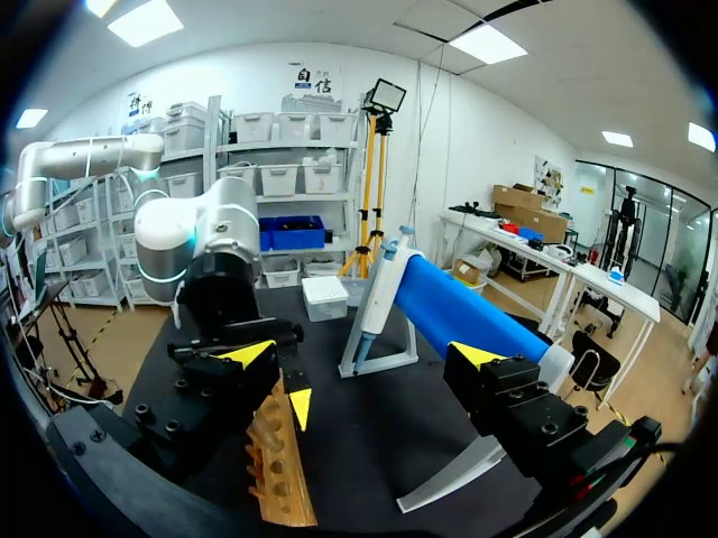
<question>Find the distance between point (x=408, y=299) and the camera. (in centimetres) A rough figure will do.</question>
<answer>approximately 27 cm</answer>
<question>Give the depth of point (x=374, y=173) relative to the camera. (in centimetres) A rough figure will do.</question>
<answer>approximately 228 cm</answer>
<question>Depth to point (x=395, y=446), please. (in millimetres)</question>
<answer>approximately 277 mm</answer>
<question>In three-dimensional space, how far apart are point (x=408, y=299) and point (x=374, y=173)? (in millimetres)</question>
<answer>approximately 2221 mm</answer>
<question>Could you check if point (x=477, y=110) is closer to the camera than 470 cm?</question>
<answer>yes</answer>
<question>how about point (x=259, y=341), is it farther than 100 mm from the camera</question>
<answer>yes</answer>
